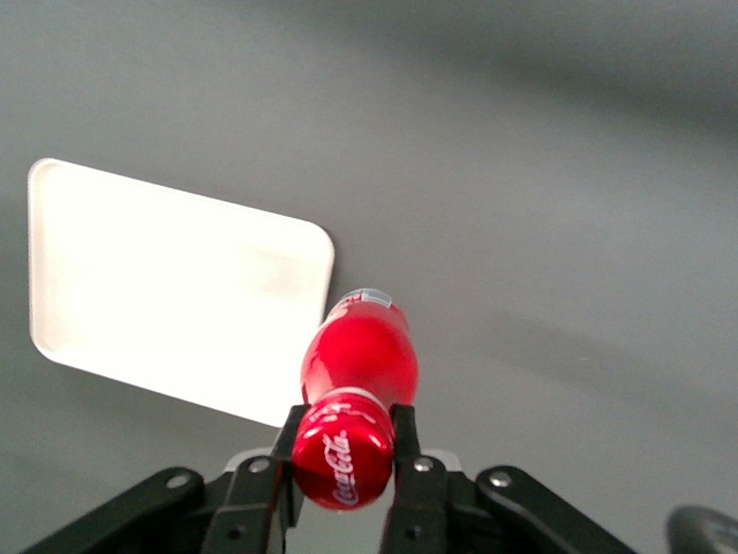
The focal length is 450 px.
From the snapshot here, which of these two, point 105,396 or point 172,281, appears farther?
point 105,396

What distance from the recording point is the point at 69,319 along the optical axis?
0.571 metres

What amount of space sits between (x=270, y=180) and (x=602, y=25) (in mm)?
358

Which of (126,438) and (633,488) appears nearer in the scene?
(633,488)

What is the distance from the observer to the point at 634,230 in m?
0.449

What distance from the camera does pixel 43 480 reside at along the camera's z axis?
2.120 ft

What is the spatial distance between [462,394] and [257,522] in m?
0.455

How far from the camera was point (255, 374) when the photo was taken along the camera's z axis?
55.1 centimetres

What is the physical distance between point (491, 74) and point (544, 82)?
0.168ft

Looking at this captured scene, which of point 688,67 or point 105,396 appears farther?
point 105,396

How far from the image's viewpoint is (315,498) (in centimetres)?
12.2

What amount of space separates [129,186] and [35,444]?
0.418 meters

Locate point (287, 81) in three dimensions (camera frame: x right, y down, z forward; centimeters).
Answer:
(-9.0, -20.3, 45.8)

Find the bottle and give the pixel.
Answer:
(354, 381)

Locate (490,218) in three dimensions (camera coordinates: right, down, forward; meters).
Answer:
(0.122, -0.062, 0.465)

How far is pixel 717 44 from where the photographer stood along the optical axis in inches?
15.71

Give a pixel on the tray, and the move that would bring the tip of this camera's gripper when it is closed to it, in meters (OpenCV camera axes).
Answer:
[150, 313], offset (-0.269, -0.009, 0.396)

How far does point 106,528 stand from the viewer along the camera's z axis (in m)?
0.089

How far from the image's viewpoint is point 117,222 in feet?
1.726
